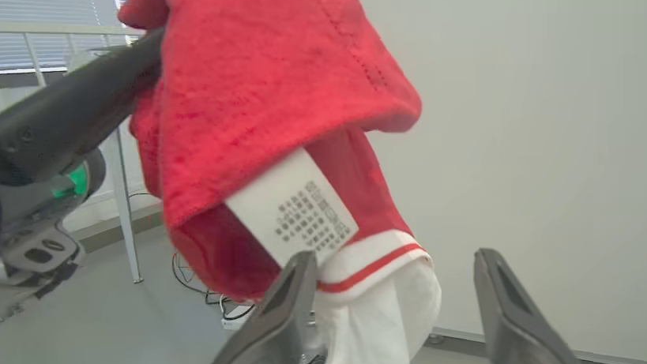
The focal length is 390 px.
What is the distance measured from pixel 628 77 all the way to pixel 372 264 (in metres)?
0.611

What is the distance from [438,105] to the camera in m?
0.690

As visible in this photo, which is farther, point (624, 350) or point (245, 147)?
point (624, 350)

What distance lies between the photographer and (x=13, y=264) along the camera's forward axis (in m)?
0.160

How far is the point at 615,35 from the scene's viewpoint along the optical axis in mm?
512

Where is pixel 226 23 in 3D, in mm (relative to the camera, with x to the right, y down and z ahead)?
(-30, -50, 131)

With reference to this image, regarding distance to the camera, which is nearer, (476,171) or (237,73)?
(237,73)

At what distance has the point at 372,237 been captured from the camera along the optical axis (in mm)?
139

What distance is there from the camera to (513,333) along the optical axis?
73 mm

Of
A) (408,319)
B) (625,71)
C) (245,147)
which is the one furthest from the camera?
(625,71)

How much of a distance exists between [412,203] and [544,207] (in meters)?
0.253

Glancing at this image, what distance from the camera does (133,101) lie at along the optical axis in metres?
0.169

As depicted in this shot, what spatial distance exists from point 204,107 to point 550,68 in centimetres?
61.6

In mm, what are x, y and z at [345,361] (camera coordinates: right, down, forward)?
(8, 64, 136)

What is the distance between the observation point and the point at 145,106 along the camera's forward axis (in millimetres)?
164

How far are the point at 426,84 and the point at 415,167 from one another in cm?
16.3

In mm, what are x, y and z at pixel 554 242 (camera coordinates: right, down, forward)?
(420, 111, 650)

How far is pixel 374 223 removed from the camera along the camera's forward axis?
0.462ft

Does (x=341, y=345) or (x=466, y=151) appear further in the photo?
(x=466, y=151)

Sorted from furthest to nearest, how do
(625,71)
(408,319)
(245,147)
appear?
(625,71), (408,319), (245,147)

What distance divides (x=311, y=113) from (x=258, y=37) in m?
0.030

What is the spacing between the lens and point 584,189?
598mm

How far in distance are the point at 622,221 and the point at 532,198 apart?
0.151 m
